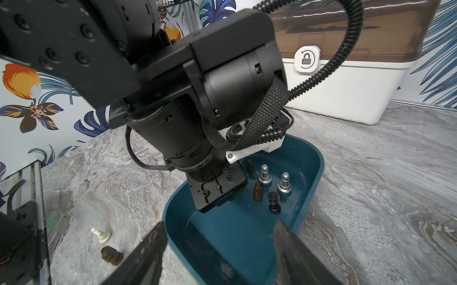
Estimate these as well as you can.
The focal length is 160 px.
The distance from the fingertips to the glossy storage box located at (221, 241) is 177 millimetres.
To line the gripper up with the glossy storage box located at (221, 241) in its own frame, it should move 2 millimetres to the left and 152 millimetres down.
